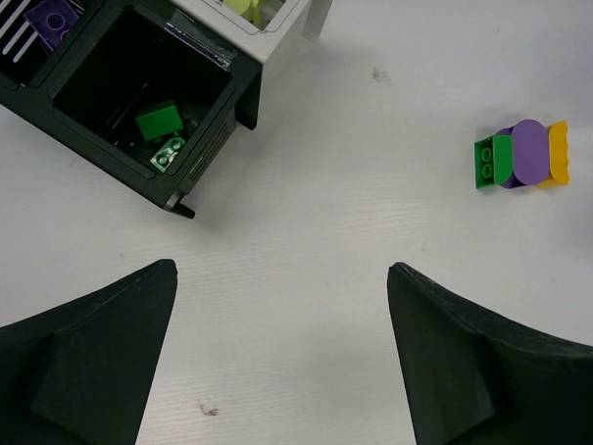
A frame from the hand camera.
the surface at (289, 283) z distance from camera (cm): 35.9
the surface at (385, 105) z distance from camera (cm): 37.7
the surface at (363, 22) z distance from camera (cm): 37.8
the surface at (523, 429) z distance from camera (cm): 6.4
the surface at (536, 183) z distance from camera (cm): 35.8
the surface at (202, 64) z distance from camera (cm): 24.0
